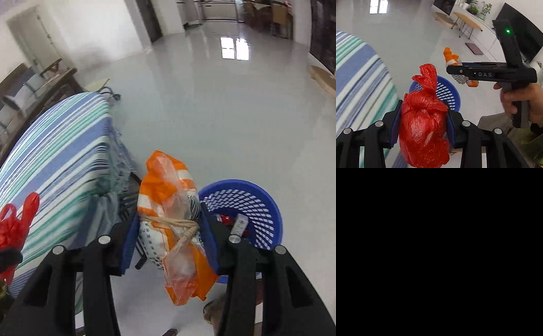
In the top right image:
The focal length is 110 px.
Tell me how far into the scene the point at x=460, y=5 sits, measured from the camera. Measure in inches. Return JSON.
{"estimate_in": 72}
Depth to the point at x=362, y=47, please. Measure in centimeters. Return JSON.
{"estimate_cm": 24}
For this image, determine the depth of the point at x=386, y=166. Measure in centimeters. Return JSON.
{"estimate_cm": 12}
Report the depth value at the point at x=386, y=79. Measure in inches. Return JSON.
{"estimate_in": 8}
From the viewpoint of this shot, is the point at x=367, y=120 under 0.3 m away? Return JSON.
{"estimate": true}
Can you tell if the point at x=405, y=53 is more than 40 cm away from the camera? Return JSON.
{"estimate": true}
